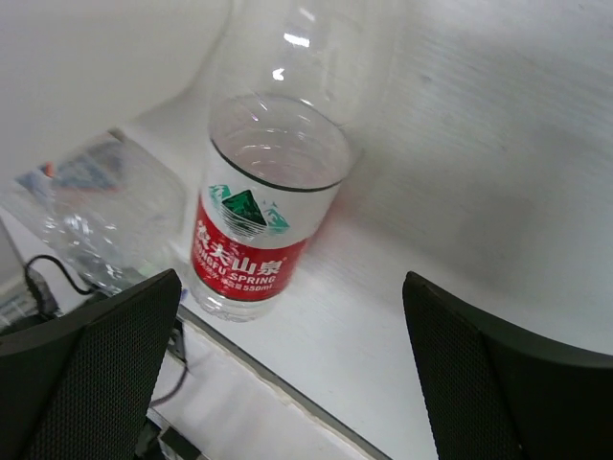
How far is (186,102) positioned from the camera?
0.226 m

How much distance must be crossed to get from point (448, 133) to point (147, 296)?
0.428 feet

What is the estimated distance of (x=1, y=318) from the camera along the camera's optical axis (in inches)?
26.25

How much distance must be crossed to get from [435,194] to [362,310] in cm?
10.2

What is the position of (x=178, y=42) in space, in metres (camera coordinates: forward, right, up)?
(0.172, -0.059, 0.089)

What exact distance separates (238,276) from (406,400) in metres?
0.170

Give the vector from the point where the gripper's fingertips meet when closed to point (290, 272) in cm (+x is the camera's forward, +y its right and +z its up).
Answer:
(5.4, -0.2, -0.3)

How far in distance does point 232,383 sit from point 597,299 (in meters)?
0.375

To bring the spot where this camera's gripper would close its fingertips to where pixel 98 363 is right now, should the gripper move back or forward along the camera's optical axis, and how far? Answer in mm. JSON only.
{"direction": "back", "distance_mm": 58}

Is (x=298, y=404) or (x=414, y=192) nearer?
(x=414, y=192)

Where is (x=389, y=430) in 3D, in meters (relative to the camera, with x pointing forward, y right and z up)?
(0.311, 0.069, -0.162)

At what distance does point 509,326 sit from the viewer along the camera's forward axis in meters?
0.091

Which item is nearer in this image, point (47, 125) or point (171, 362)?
point (47, 125)

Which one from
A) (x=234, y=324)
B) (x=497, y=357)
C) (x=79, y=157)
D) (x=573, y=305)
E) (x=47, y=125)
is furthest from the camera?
(x=234, y=324)

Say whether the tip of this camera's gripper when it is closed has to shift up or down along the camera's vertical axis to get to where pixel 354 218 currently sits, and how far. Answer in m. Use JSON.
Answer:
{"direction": "up", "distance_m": 0.026}

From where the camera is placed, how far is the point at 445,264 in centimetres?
19.1

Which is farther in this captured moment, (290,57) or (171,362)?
(171,362)

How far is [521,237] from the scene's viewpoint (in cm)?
16.1

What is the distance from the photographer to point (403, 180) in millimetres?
177

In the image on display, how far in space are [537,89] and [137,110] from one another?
0.570ft

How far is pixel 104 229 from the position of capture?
303 millimetres

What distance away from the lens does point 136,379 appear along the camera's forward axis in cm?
11.2

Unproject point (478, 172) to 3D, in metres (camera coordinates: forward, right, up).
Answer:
(0.156, 0.072, 0.026)

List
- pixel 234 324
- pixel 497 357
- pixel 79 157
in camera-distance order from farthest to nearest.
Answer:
1. pixel 234 324
2. pixel 79 157
3. pixel 497 357

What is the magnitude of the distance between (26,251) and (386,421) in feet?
2.151

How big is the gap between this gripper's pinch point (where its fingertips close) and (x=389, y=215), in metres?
0.070

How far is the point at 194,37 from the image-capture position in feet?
0.582
